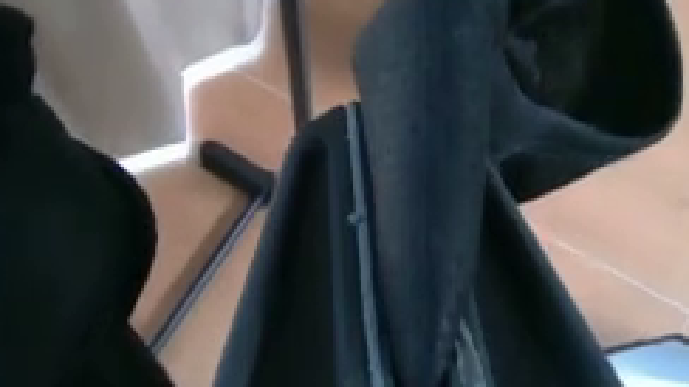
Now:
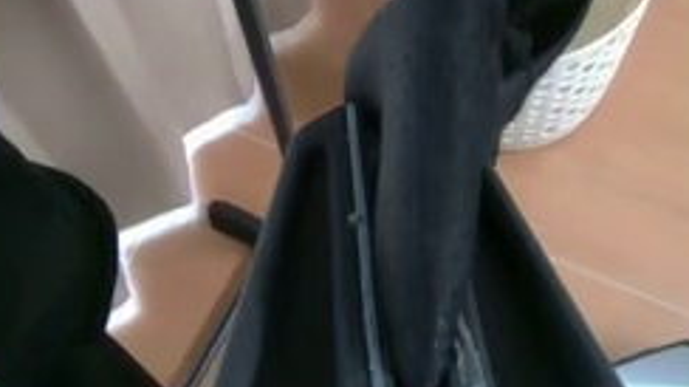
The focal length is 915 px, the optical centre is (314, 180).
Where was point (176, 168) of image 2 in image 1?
[172, 104]
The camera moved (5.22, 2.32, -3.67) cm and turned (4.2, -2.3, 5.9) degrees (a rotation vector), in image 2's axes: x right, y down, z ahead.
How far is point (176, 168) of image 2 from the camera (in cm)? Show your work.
Match in image 1: (172, 104)
Lens distortion: small
Without the rotation = (172, 104) rotated by (-4.2, 2.3, -5.9) degrees = (206, 184)
Shift in x = 206 - 176 = 30 px
Pixels from centre = 206 - 314 = -108 px
Depth = (focal length * move right - pixels from centre * move ahead) / shift = (915 * 5.22 - (-108) * (-3.67)) / 30 = (4776.3 - 396.36) / 30 = 4379.94 / 30 = 146.0 cm
